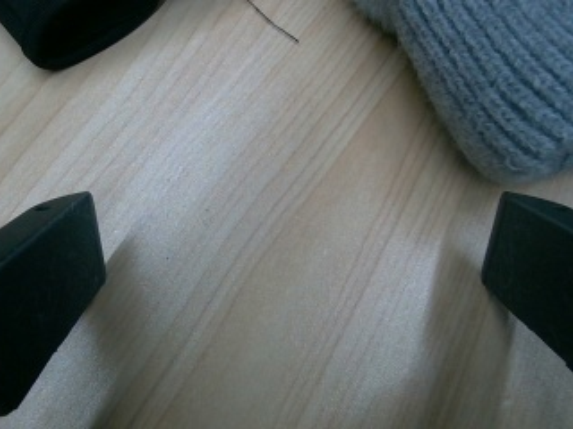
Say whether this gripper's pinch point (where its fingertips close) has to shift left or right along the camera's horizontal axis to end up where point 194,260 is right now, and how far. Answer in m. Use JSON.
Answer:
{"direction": "left", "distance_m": 0.022}

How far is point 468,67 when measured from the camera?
0.315 feet

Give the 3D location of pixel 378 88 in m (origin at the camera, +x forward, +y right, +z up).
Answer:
(0.119, 0.028, 0.038)

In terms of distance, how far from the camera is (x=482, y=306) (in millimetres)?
96

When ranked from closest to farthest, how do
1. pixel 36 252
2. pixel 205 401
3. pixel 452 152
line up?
pixel 36 252
pixel 205 401
pixel 452 152

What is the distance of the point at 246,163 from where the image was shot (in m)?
0.107

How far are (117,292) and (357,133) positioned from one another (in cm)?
7.7

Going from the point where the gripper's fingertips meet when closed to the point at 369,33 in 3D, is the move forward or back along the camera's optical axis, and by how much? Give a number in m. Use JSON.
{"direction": "forward", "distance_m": 0.020}

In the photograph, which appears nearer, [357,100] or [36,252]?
[36,252]

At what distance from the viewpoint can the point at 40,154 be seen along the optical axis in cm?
10.5

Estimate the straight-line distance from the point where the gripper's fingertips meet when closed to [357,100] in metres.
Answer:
0.037

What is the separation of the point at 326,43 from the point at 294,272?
76 mm

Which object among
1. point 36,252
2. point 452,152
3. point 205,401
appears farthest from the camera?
point 452,152

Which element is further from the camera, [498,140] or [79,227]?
[498,140]

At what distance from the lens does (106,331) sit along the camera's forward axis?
0.290ft

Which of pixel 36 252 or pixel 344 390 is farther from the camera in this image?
pixel 344 390

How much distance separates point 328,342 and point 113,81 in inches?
3.82

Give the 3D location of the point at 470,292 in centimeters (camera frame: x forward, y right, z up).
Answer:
(9.7, 4.5, -1.9)

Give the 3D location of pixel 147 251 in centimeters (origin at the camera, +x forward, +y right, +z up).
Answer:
(9.6, -3.5, -0.9)

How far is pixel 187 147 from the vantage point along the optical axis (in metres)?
0.108

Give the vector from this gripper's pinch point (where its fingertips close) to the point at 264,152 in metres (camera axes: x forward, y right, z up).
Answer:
(0.001, -0.006, 0.013)

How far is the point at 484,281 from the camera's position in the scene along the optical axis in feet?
0.316

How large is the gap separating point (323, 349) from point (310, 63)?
0.277 feet

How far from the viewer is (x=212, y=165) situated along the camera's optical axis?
106 millimetres

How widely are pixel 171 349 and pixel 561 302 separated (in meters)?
0.078

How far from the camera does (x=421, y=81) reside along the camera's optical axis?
111 millimetres

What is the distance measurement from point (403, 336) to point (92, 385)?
0.235 feet
